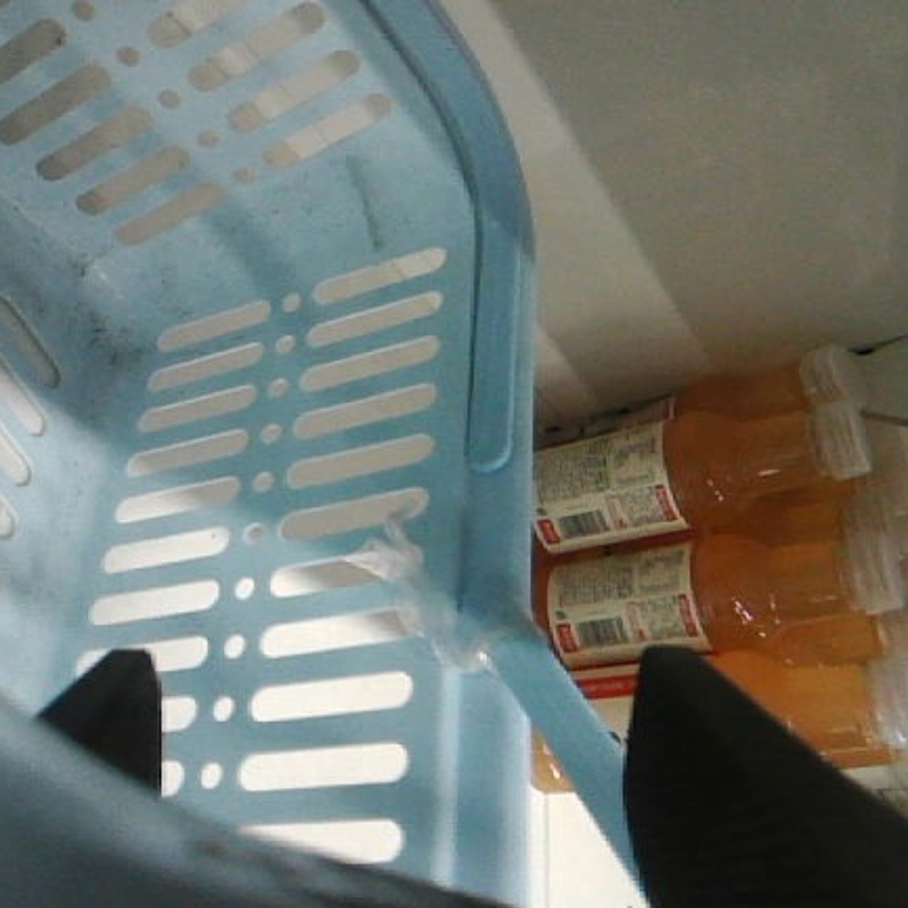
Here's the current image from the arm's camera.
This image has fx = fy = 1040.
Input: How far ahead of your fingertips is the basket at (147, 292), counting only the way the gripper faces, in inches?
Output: 10.3
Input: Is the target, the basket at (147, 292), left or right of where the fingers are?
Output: left
